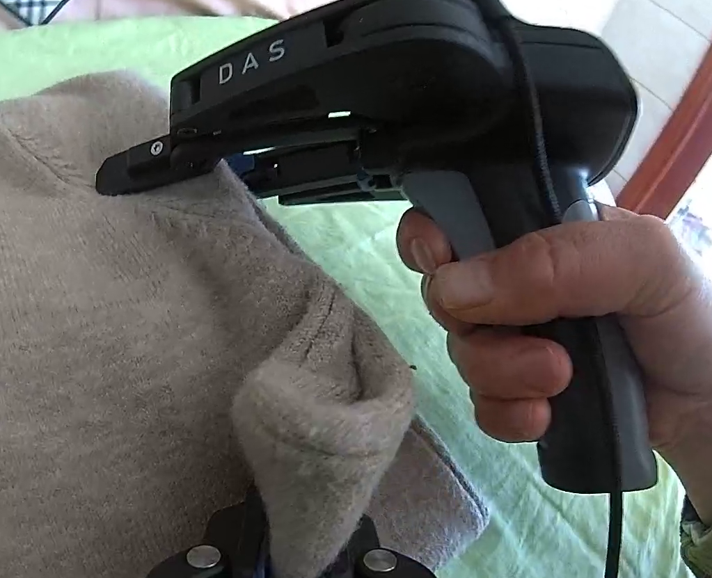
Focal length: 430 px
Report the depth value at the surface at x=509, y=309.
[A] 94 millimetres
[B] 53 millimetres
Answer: A
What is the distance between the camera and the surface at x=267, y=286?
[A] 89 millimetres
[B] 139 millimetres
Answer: B
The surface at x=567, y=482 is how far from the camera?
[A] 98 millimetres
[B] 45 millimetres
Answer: A
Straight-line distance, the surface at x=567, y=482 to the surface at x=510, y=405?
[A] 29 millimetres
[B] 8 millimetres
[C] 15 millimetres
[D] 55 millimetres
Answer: A
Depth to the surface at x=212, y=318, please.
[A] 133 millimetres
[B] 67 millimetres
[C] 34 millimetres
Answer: A
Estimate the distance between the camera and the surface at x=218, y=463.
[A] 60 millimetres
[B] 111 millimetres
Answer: B
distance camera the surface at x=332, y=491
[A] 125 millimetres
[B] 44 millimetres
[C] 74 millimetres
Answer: C
